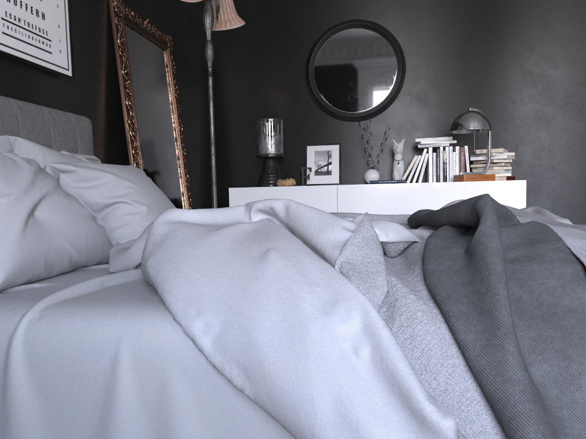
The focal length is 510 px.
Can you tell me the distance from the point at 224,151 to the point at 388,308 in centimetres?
415

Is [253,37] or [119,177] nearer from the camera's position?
[119,177]

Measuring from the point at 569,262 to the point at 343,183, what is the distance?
3834mm

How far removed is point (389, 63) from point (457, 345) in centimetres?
414

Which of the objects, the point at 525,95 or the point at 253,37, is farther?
the point at 253,37

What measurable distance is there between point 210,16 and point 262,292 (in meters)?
2.86

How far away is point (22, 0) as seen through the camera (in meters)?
2.52

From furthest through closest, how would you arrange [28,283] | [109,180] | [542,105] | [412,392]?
[542,105]
[109,180]
[28,283]
[412,392]

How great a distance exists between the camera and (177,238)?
1.29m

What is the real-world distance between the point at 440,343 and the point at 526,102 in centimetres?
422

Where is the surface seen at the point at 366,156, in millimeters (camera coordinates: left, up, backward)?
(-692, 685, -4773)

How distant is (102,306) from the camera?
1.18 m

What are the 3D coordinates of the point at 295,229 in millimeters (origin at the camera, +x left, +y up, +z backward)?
(-5, 0, -1352)

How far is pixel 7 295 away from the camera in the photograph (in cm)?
132

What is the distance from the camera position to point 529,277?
1015 mm

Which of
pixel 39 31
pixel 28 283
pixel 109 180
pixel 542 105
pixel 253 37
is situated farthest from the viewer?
pixel 253 37

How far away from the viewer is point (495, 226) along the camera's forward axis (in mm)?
1083

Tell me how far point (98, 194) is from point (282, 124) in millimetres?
2973

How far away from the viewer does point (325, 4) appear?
4725 mm

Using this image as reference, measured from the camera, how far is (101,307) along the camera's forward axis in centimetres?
118

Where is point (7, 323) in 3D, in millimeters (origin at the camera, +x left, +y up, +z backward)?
(656, -216, -1165)

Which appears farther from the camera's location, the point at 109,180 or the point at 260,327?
the point at 109,180

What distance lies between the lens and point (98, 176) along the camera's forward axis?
7.06ft
